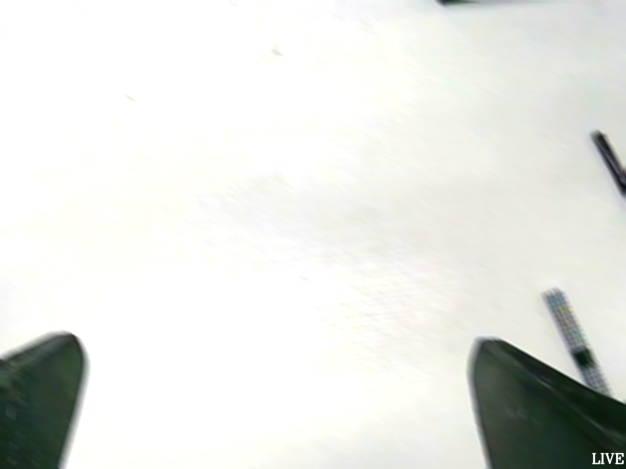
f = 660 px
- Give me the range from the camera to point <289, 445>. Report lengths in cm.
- Approx. 36.2 cm.
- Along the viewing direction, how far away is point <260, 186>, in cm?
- Approx. 40.0 cm.
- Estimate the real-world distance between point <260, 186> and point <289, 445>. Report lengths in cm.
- Approx. 15.2 cm.
